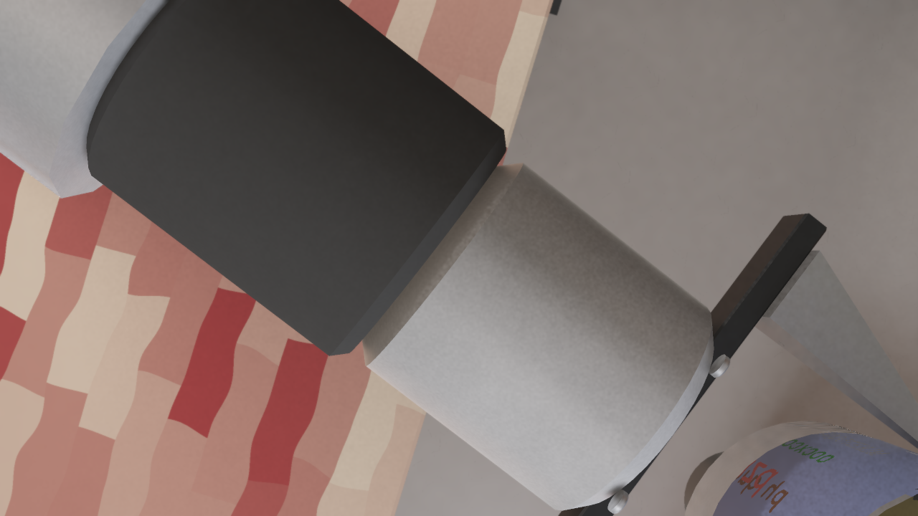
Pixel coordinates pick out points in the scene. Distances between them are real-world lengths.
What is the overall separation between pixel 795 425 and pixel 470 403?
101 millimetres

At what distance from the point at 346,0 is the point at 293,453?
10.03 inches

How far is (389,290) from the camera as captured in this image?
19.0cm

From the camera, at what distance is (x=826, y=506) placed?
0.200 meters

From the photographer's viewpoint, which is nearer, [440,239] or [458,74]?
[440,239]

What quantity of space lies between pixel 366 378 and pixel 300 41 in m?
0.383

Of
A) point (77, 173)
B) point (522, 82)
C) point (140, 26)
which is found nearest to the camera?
point (140, 26)

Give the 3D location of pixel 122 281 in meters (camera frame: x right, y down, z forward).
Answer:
(-0.186, 0.013, 0.560)

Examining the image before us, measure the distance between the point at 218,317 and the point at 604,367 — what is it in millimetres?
399

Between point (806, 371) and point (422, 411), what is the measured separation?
1.074 meters

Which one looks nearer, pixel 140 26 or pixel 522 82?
pixel 140 26

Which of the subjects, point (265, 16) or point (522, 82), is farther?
point (522, 82)

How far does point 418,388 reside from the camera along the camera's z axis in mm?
203

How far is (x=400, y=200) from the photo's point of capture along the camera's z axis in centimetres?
18.7

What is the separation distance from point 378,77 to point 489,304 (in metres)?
0.049

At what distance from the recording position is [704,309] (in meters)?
0.213

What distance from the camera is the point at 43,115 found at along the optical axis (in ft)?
0.602

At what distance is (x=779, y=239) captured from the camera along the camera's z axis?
0.726 ft

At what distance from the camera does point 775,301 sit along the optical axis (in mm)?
217

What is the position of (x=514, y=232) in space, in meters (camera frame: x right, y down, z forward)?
(0.011, -0.005, 0.195)

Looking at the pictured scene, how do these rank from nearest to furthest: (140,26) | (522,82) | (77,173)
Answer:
(140,26) → (77,173) → (522,82)

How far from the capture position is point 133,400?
55.5 centimetres

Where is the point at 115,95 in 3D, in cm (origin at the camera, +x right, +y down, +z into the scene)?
(-6.3, -3.0, 18.6)
